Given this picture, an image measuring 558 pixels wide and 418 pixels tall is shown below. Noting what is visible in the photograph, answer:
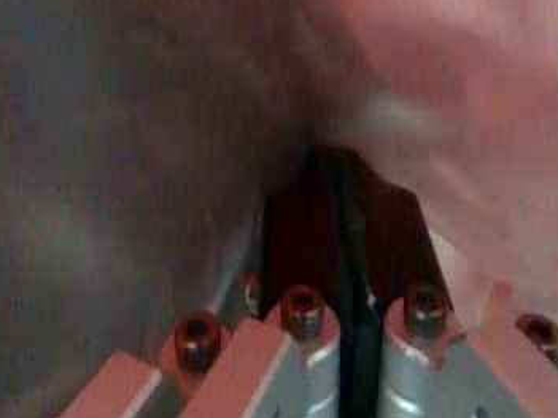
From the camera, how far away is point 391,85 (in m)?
0.133

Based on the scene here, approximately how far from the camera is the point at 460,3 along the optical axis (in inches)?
4.65

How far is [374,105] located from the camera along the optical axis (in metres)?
0.138

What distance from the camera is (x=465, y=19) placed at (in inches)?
4.72

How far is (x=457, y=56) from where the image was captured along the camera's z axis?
125mm

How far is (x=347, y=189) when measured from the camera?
0.121m

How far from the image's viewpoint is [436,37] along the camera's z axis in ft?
0.404

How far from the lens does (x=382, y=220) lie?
115mm

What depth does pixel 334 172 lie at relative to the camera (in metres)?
0.126
